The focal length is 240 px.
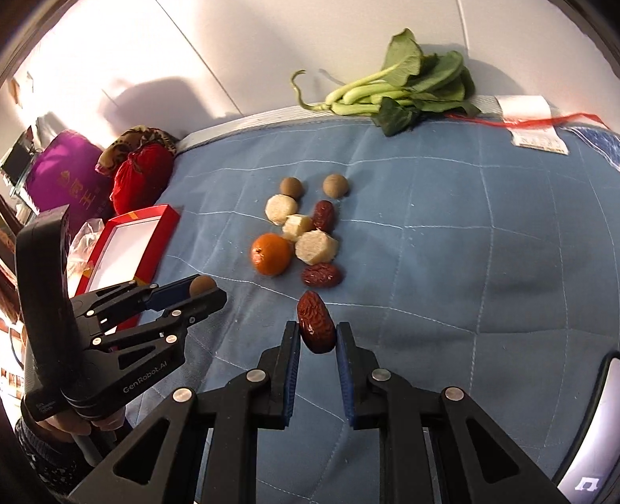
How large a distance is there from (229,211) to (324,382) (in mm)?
214

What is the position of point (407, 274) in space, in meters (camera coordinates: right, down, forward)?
(0.067, 0.015, 0.157)

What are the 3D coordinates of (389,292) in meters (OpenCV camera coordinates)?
(0.053, 0.027, 0.156)

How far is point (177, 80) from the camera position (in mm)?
341

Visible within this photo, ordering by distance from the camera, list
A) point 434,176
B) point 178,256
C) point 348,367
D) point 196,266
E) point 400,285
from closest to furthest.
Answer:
point 348,367 < point 400,285 < point 434,176 < point 196,266 < point 178,256

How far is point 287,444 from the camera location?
0.124 metres

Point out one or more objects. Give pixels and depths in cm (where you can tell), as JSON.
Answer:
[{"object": "purple bag", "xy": [67, 176]}, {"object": "phone", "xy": [595, 438]}, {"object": "red date", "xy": [315, 327], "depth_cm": 11.2}]

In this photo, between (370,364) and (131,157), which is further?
(131,157)

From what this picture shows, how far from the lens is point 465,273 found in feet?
0.450

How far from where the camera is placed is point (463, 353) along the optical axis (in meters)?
0.115

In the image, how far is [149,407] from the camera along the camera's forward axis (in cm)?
17.7

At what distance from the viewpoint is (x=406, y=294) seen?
0.150 m

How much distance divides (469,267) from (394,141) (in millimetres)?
152

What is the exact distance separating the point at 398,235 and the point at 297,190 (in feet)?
0.346

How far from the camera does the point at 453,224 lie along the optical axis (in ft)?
0.512

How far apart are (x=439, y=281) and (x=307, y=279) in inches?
3.77

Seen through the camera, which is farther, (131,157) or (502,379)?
(131,157)

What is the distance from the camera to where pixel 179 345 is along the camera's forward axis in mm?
122
